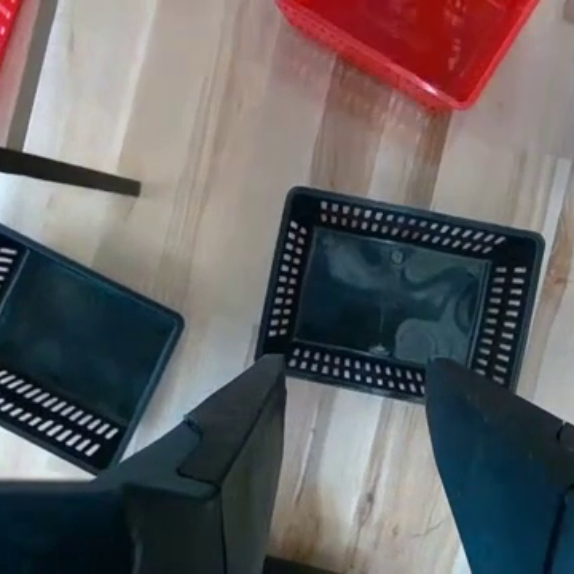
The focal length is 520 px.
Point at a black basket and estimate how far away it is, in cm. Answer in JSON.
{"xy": [397, 300], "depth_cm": 36.4}
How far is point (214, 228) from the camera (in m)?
0.372
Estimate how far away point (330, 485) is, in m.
0.372
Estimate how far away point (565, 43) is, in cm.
36.1
